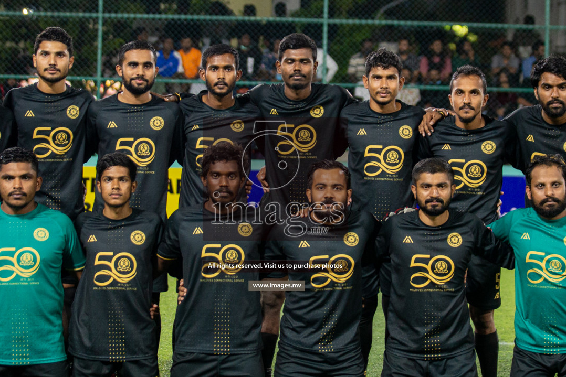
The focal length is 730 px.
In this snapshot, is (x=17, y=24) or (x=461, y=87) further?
(x=17, y=24)

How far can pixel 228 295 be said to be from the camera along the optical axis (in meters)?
3.82

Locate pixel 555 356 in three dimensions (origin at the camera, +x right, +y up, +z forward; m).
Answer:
(1.42, -0.88, 3.82)

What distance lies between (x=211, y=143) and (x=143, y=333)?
1.22 meters

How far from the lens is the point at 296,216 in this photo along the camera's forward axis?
13.5 ft

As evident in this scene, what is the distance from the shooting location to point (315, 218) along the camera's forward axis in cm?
393

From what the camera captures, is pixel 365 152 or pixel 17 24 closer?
pixel 365 152

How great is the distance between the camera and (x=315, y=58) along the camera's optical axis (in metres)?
4.67

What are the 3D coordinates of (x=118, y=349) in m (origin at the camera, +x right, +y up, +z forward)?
(-0.86, -0.84, 3.81)

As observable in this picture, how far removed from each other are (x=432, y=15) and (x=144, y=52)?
711 inches

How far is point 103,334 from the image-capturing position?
3811 millimetres

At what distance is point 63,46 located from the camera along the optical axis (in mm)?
4427

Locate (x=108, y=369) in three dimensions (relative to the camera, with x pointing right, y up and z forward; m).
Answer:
(-0.92, -0.95, 3.82)

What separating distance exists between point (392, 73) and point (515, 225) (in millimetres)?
1123

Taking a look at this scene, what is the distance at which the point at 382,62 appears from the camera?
431 centimetres

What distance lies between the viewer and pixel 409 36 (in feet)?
42.2

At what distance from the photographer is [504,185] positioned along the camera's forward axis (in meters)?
9.62

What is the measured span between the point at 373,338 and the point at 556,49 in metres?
15.5

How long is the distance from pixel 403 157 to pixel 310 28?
7.73m

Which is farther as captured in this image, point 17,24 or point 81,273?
point 17,24

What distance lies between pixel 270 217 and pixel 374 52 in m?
1.19
